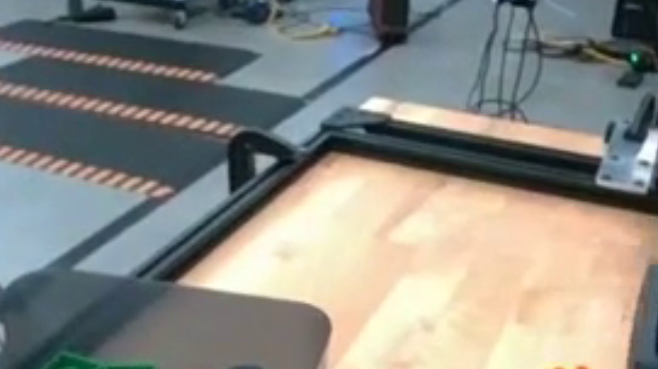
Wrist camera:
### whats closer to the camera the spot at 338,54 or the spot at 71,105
The spot at 71,105

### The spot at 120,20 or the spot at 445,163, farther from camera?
The spot at 120,20

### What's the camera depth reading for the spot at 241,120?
3.10 meters

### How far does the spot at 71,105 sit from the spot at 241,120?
0.69 meters

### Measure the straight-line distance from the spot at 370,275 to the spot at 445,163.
0.22 meters

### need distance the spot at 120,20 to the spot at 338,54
1.24 meters

